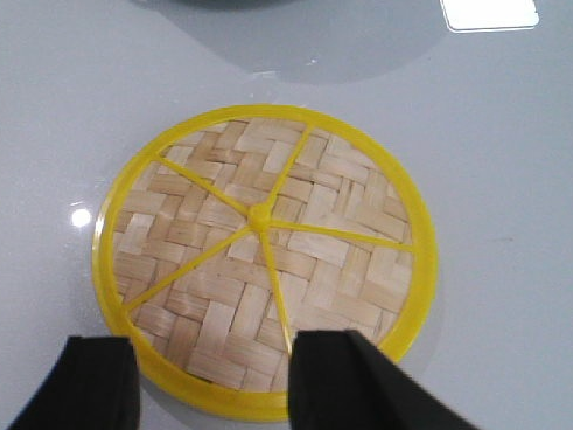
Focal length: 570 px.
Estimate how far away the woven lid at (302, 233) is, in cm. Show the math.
True size ≈ 21.7 cm
Edges: (115, 332), (407, 178)
Size in pixels = √((407 - 115)² + (332 - 178)²) = 330 px
Depth = focal length × true size / size in pixels = 570 × 21.7 / 330 = 37.5 cm
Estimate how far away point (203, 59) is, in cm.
47.7
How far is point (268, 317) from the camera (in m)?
0.336
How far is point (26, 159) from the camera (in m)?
0.438
